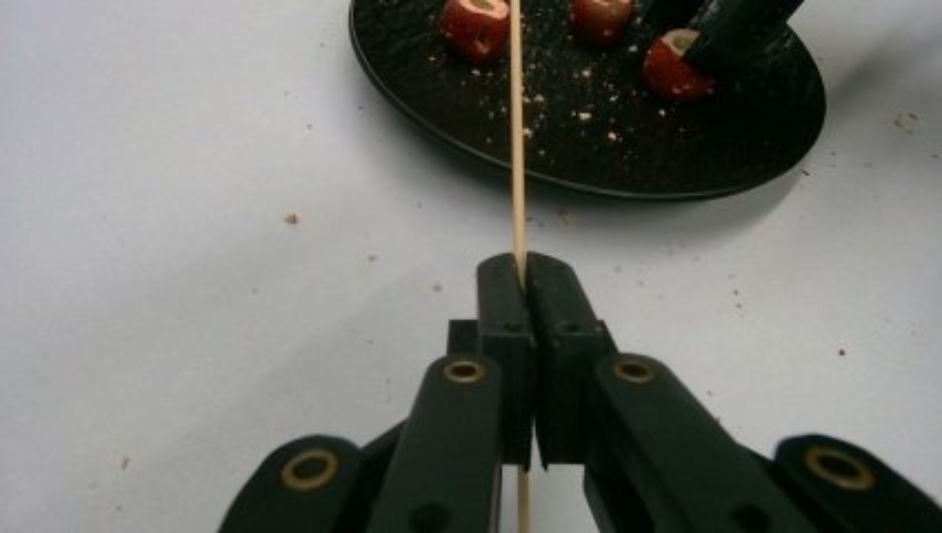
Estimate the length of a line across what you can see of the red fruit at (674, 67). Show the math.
Actual size ≈ 2.9 cm
Edges: (664, 35), (686, 100)
Size in pixels = √((686 − 664)² + (100 − 35)²) = 69 px
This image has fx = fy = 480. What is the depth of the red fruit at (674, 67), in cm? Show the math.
Depth = focal length × actual size ÷ size in pixels = 480 × 2.9 ÷ 69 = 20.2 cm
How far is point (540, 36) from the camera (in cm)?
23.0
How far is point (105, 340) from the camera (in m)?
0.135
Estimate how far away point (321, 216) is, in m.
0.167
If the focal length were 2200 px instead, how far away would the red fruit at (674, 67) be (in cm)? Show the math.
Depth = focal length × actual size ÷ size in pixels = 2200 × 2.9 ÷ 69 = 92.5 cm
